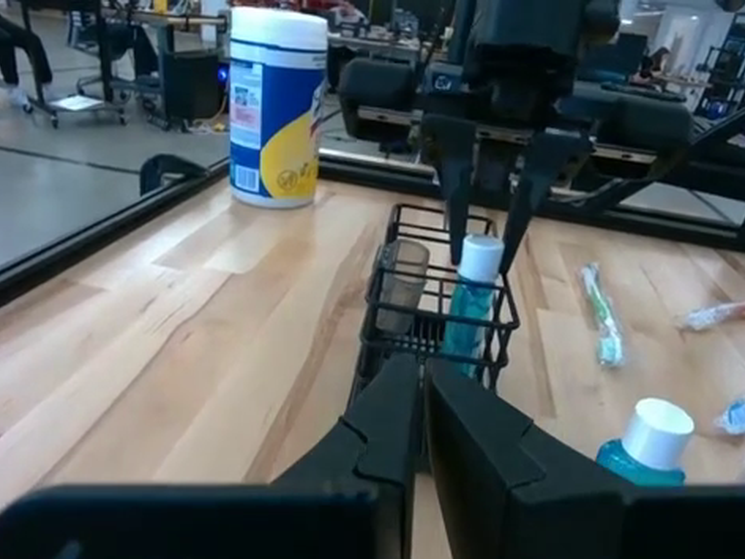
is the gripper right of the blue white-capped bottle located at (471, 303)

no

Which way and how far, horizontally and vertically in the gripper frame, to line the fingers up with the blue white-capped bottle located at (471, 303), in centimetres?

4.4 cm to the right / 5.1 cm down

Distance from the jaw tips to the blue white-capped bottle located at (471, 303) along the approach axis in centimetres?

about 17.2 cm

